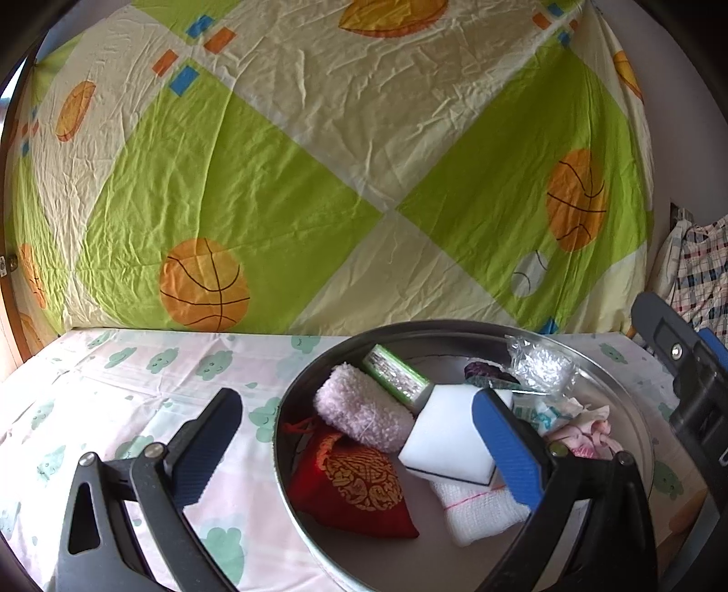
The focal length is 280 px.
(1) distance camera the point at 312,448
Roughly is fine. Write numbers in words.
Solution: fifteen centimetres
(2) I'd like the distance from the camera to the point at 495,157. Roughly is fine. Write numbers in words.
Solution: twenty-eight centimetres
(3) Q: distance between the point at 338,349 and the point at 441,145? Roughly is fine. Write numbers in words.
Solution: twenty-five centimetres
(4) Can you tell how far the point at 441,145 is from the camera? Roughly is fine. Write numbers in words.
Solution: twenty-seven centimetres
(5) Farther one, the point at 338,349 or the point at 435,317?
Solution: the point at 435,317
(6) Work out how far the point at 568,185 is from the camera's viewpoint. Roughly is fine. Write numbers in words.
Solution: twenty-eight centimetres
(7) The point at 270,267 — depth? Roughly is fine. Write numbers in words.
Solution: thirty-three centimetres
